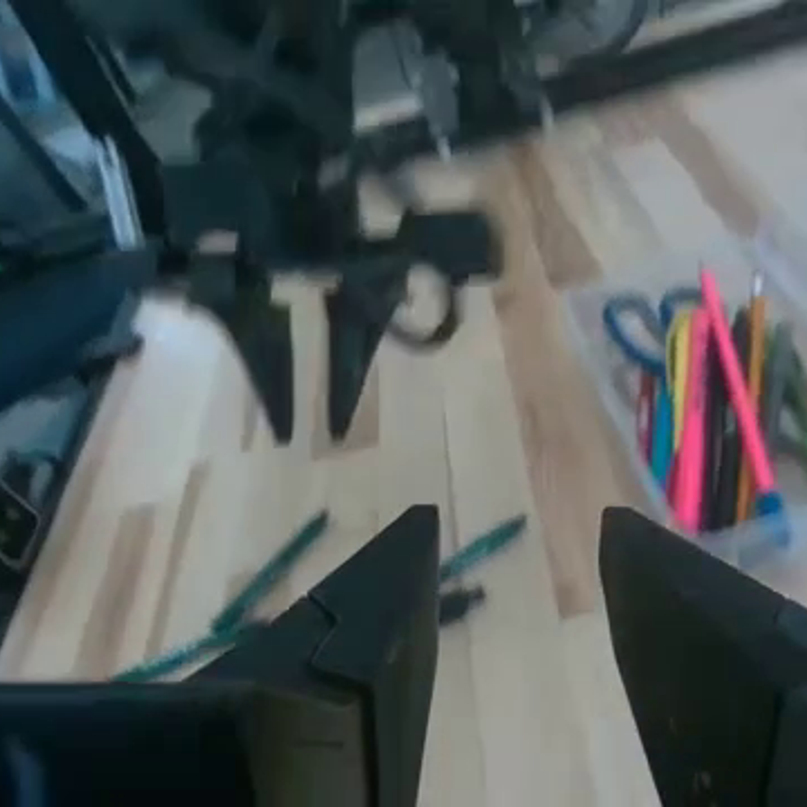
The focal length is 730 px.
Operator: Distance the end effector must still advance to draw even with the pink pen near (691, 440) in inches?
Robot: Around 9.2 inches
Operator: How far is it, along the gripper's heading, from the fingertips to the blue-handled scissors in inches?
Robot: Around 14.4 inches
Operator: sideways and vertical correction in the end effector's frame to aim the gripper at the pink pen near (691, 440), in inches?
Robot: 4.1 inches to the right, then 3.3 inches down
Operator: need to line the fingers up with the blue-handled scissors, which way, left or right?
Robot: Right
